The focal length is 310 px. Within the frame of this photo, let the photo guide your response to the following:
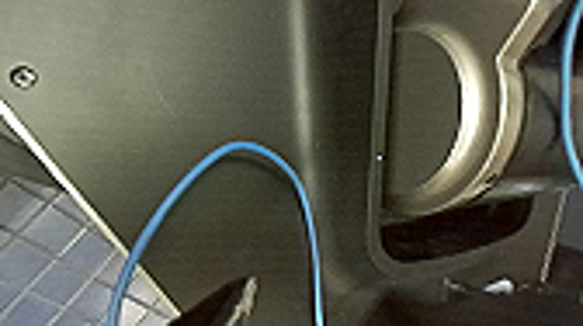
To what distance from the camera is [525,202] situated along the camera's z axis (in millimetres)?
289

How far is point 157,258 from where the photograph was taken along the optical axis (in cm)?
16.1

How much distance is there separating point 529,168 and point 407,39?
9.9cm

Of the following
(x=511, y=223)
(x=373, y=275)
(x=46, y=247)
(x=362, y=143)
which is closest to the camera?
(x=362, y=143)

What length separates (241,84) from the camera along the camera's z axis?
0.605ft

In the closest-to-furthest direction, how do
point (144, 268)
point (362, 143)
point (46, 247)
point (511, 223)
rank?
1. point (144, 268)
2. point (362, 143)
3. point (511, 223)
4. point (46, 247)

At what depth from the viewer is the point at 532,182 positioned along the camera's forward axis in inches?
7.29

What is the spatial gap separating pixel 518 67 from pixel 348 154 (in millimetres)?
96

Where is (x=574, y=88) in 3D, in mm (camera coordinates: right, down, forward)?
(161, -47, 173)

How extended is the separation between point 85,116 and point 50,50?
0.107ft

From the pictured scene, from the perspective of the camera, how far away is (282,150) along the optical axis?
195 millimetres

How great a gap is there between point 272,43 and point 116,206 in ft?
0.425

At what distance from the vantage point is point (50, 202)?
40.0 cm

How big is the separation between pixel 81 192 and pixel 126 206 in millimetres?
21

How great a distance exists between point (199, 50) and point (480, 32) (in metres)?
0.145

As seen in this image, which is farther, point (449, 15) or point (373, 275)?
point (373, 275)

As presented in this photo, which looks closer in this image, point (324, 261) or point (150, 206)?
point (150, 206)

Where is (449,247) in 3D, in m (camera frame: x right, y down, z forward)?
(0.130, 0.062, 0.249)

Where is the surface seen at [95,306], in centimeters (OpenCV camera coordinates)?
(-27.4, 19.3, 44.1)

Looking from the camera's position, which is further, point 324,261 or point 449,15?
point 324,261

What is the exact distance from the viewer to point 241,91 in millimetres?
184

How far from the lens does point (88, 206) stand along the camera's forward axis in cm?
14.9

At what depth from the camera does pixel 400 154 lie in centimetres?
18.7
